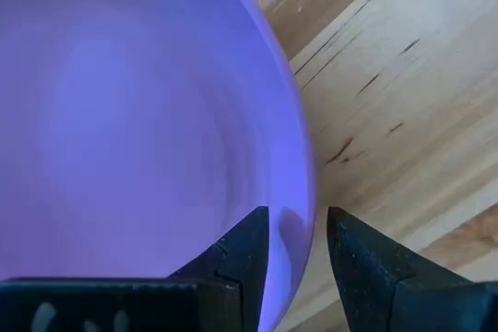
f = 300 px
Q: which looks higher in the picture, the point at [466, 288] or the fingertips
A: The fingertips
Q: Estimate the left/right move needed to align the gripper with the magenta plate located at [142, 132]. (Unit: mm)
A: Left by 64 millimeters
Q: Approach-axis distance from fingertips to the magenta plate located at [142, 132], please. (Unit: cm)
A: 2.3 centimeters
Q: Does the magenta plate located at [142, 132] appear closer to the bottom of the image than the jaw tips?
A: No
